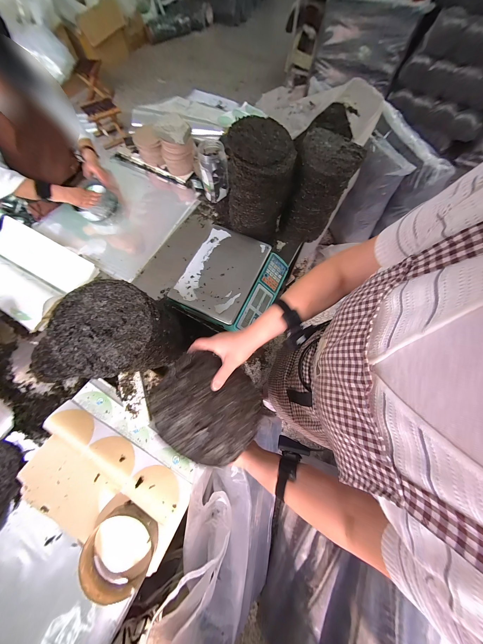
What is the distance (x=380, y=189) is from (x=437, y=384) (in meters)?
1.219

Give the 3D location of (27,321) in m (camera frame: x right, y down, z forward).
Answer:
(-0.806, -0.001, 0.764)

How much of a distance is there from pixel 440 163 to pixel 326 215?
0.627 metres

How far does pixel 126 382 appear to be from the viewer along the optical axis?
0.663 meters

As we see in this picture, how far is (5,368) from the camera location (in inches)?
29.30

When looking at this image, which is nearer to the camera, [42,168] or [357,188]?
[42,168]

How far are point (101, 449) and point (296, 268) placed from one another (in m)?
1.540

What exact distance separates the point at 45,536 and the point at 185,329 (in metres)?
0.712

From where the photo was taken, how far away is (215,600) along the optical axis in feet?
2.197

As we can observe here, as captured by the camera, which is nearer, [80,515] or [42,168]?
[80,515]

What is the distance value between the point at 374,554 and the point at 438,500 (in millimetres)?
231

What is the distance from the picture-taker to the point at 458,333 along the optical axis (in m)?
0.167

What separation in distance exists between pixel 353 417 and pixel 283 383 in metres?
0.390

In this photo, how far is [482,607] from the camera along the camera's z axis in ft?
0.433

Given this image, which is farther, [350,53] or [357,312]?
[350,53]

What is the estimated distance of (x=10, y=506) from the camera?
0.600m

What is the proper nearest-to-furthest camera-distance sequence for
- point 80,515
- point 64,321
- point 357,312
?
point 357,312
point 64,321
point 80,515

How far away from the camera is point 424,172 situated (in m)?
0.936

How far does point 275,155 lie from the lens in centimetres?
63.2

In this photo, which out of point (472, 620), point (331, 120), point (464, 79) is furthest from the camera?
point (464, 79)

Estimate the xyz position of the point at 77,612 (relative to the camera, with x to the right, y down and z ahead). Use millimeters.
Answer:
(-437, 777, 542)

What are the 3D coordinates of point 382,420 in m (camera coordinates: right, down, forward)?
(0.142, 0.099, 0.205)

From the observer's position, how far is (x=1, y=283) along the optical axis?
785 millimetres
